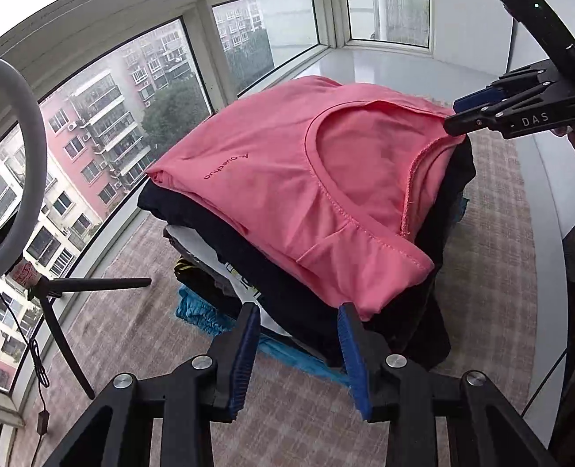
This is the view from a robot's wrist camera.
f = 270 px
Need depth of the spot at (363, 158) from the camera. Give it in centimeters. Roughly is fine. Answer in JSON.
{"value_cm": 18}
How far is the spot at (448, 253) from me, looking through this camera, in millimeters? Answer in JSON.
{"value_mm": 315}
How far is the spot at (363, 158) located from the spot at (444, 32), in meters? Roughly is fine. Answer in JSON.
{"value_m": 1.08}
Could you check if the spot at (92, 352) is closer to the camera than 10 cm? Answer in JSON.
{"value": false}
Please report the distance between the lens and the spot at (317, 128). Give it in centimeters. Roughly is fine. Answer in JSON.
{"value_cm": 19}
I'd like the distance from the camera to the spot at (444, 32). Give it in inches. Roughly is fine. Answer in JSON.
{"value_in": 28}
